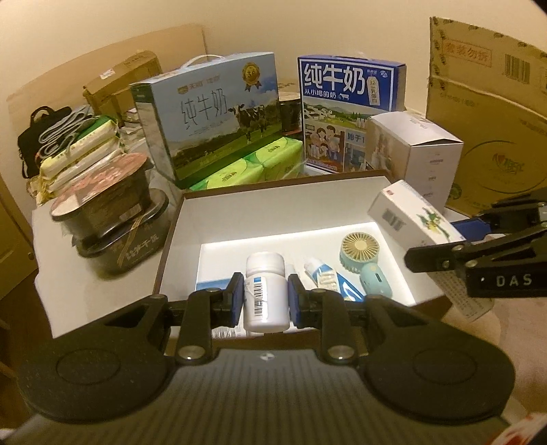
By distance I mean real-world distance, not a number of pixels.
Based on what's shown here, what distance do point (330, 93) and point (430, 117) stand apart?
8.42 inches

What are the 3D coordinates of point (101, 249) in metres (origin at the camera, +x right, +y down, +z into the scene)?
(-0.279, 0.055, 0.363)

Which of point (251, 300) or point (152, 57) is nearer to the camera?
point (251, 300)

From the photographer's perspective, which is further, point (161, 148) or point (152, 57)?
point (152, 57)

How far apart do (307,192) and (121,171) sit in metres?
0.31

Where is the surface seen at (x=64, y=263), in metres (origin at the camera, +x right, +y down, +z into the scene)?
(-0.469, 0.107, 0.447)

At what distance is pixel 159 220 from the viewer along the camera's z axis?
436mm

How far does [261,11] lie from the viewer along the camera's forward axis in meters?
1.05

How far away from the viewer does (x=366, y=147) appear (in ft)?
1.47

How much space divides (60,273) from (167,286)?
14.80 inches

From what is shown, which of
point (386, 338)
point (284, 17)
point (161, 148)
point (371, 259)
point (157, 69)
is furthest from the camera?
point (157, 69)

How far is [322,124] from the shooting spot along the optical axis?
54.3cm

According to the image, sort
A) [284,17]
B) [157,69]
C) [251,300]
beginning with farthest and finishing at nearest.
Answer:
1. [157,69]
2. [284,17]
3. [251,300]

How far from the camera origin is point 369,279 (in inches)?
13.25

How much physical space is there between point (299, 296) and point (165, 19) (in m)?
1.77

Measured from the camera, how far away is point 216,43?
139.8 centimetres

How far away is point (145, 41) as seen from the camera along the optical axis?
3.652ft

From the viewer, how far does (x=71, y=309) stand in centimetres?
35.5

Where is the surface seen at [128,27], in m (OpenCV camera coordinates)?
(-0.800, -1.099, 1.004)

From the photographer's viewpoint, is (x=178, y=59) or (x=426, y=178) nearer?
(x=426, y=178)

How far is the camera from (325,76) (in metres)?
0.47

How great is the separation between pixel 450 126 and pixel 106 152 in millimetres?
1038

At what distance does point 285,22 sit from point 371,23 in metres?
0.46
